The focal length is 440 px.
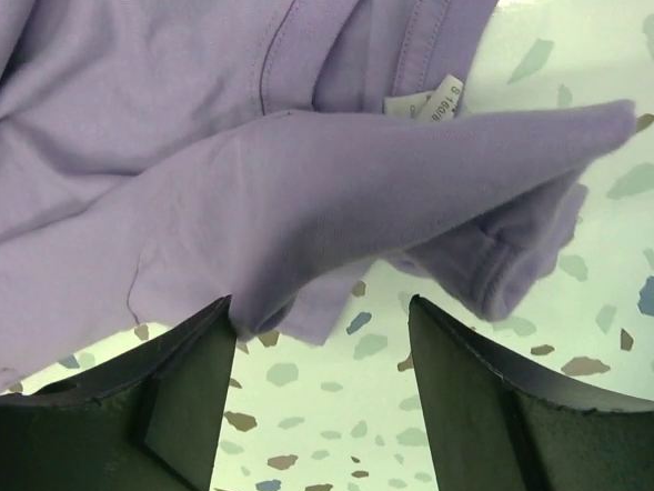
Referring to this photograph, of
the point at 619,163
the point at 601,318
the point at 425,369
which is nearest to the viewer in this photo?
the point at 425,369

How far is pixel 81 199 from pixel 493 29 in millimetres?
189

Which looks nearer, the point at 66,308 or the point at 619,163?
the point at 619,163

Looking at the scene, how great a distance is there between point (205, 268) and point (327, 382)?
0.088 meters

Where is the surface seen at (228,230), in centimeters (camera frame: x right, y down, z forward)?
(-4.3, -0.6, 19.0)

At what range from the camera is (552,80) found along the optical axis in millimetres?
159

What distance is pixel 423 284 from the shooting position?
0.200 meters

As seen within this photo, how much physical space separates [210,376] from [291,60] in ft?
0.391

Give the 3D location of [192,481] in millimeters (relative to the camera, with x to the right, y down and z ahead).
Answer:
(-31, 54, 98)

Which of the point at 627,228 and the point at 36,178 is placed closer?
the point at 627,228

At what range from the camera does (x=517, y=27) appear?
6.05 inches

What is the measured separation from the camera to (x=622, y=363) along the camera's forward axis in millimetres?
203

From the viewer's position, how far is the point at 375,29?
0.159m

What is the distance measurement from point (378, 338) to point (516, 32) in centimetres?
14.2

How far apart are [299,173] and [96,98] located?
0.107 metres

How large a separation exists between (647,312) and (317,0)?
0.625 feet

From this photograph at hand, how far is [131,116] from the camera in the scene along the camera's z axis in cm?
18.5

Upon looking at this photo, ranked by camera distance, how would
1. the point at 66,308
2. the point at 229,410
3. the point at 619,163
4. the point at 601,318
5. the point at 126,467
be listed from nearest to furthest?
the point at 126,467 < the point at 619,163 < the point at 601,318 < the point at 66,308 < the point at 229,410

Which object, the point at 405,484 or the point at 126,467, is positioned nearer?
the point at 126,467

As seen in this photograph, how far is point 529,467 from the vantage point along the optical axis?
0.201 feet

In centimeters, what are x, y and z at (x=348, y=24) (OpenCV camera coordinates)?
(0.8, -8.1, 16.1)

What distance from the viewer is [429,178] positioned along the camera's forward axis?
0.118m

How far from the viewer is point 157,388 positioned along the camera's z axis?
3.04 inches
